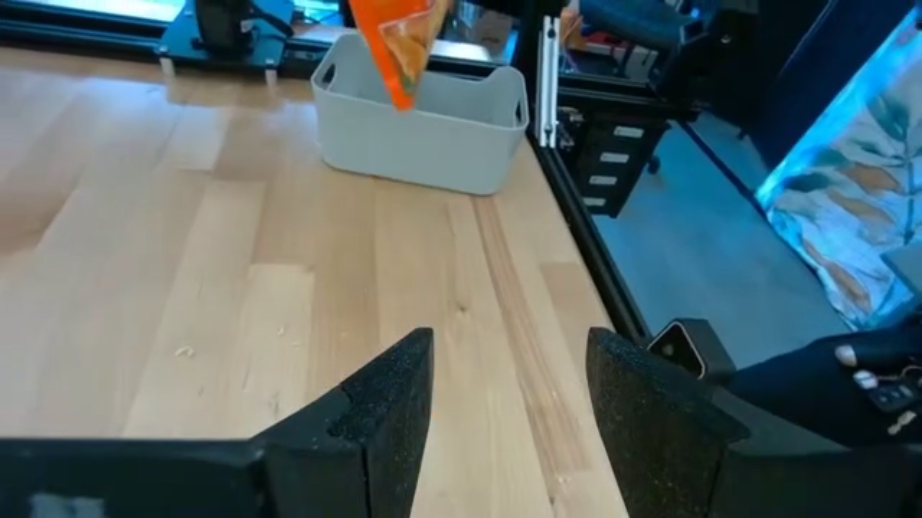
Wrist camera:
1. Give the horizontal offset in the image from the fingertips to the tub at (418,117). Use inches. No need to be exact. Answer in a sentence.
For the fingers to line up with the tub, the hand should shift 2 inches left.
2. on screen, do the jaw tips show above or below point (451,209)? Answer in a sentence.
In the shot, the jaw tips are below point (451,209).
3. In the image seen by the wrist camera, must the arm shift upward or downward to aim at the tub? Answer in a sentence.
To be aimed dead at the tub, I should move in my camera view up.
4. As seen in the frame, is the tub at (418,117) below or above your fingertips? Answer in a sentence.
In the frame, the tub at (418,117) is above the fingertips.
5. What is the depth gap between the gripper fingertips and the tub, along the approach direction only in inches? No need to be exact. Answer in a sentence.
Depth-wise, along the approach, the tub lies in front of the fingers by 13 inches.
